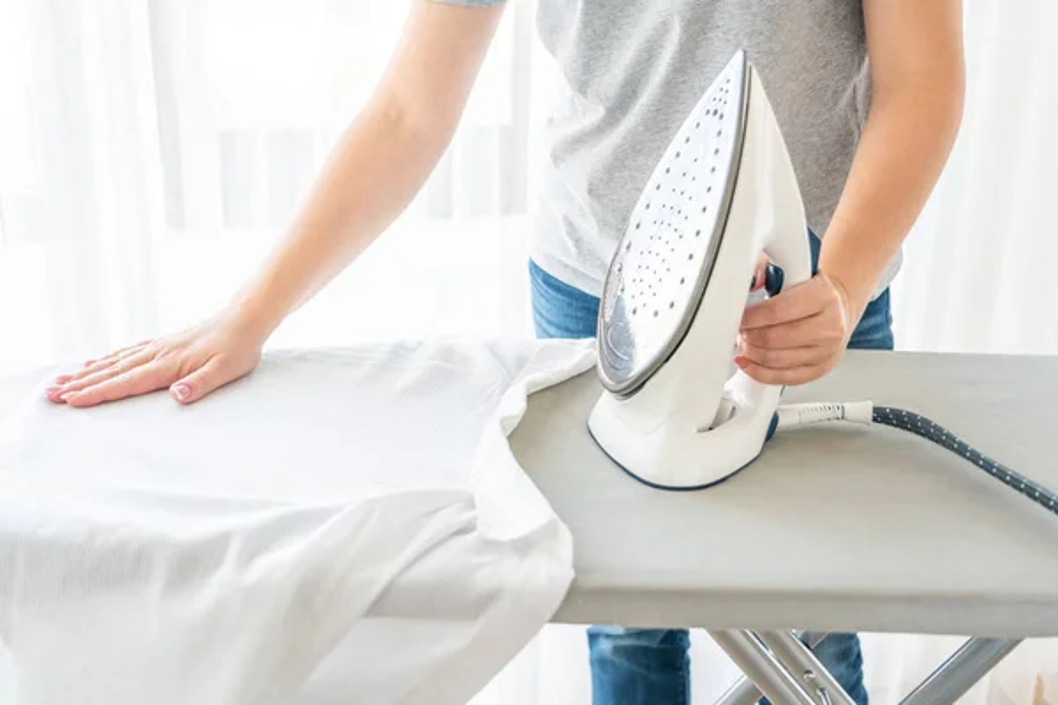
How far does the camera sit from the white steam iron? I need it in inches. 41.4
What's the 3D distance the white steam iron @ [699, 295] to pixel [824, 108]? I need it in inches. 14.5
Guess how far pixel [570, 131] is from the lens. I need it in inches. 57.5
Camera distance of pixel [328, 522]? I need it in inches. 40.1
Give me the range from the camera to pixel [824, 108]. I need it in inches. 53.5
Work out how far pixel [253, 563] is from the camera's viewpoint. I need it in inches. 39.6
